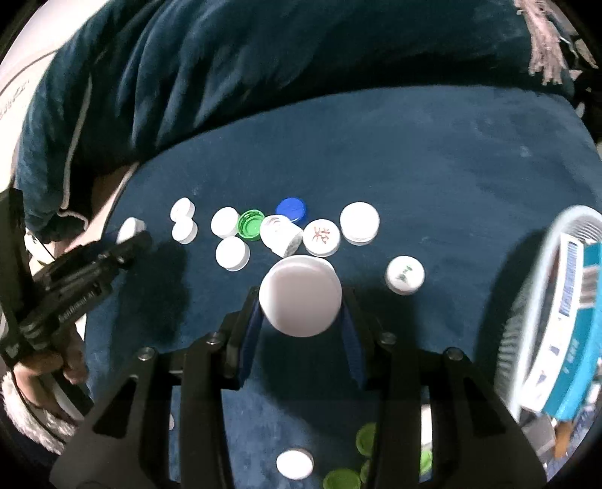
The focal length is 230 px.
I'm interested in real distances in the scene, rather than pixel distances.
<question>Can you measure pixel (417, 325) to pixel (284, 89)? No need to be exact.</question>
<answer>13 in</answer>
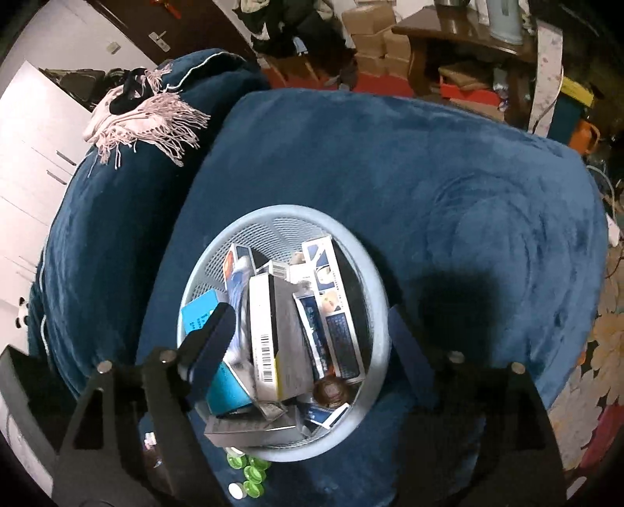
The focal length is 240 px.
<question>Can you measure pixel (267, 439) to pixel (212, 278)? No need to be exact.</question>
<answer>7 in</answer>
